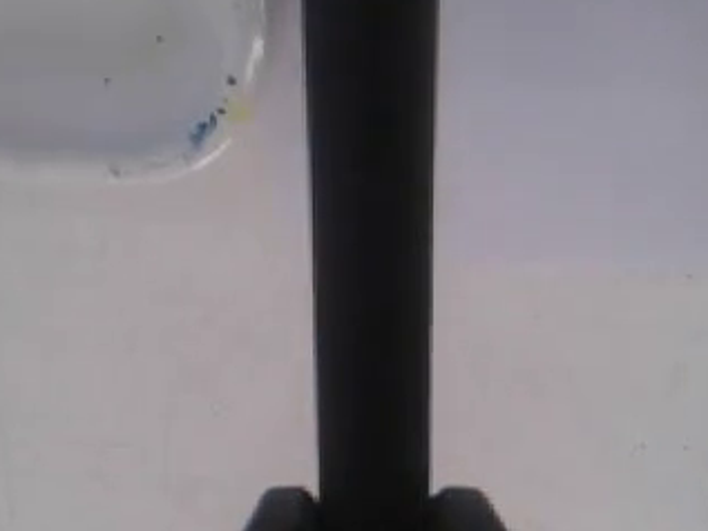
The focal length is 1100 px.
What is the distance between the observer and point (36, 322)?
0.230 meters

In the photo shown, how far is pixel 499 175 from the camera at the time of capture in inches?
6.96

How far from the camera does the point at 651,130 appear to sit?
16.4 cm

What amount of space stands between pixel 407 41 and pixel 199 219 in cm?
11.9

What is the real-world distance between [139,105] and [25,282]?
0.058 m

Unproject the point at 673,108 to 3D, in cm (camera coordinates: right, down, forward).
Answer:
(4.7, -2.3, 16.2)

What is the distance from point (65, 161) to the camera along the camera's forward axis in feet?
0.624

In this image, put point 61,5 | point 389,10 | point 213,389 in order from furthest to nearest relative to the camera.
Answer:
point 213,389, point 61,5, point 389,10

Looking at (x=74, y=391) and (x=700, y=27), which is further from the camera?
(x=74, y=391)

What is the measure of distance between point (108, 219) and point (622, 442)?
103 mm

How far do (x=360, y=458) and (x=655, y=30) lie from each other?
0.087 meters

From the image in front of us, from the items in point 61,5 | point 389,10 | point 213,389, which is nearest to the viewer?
point 389,10

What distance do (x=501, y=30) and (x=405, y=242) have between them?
0.262 ft

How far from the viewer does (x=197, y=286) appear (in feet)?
0.689

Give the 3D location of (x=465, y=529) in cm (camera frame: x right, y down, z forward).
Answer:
(1.1, 2.5, 10.3)

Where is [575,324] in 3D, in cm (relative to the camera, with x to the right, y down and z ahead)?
(3.8, 1.0, 18.7)

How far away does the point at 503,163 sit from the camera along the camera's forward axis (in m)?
0.175

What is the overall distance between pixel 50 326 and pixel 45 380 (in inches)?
0.61

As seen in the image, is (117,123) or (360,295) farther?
(117,123)

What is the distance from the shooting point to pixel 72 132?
0.191 meters

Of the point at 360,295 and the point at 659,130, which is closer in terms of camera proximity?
the point at 360,295

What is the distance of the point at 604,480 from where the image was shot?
202 millimetres

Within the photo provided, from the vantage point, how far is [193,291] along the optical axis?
0.211 m
